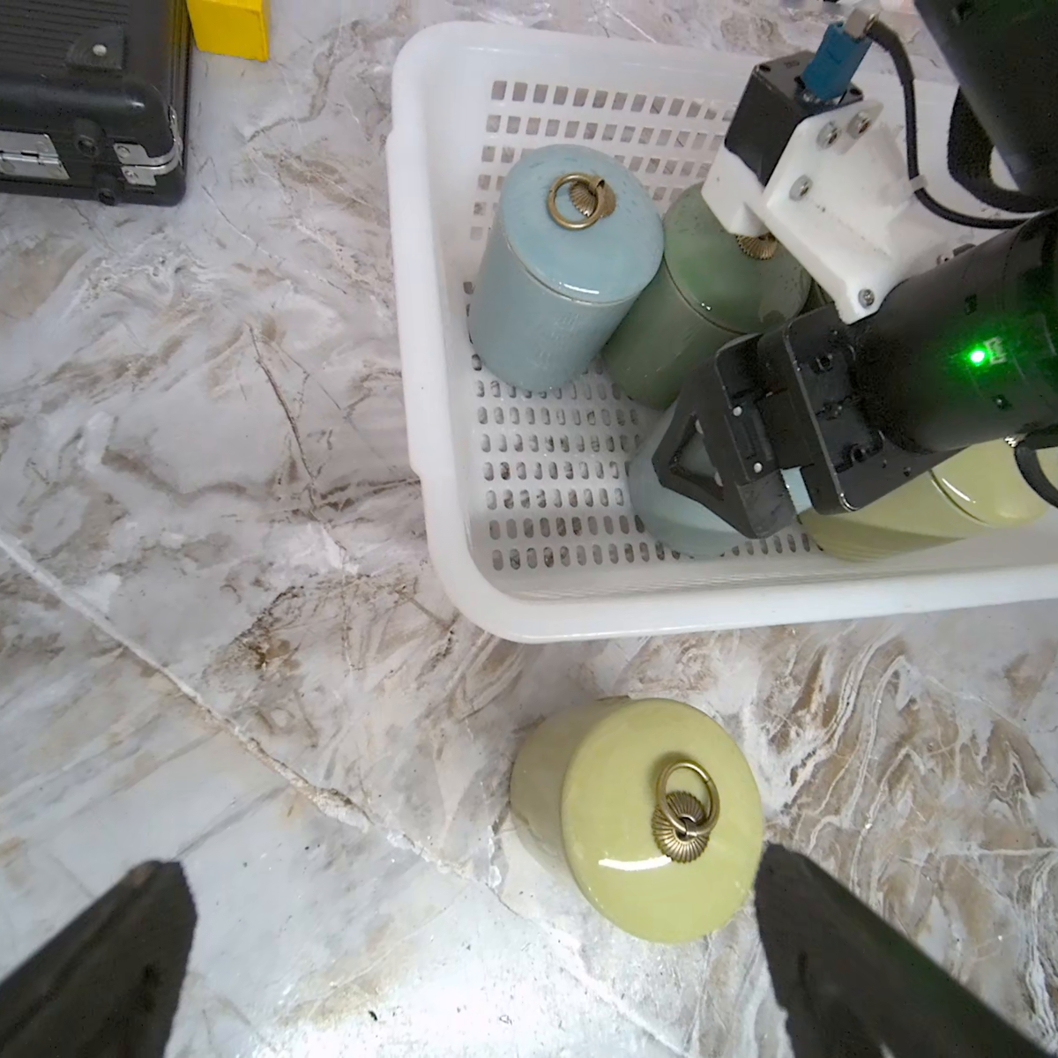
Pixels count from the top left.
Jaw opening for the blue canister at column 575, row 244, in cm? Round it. 7
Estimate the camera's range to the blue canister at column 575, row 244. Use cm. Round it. 26
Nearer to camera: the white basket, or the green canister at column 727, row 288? green canister
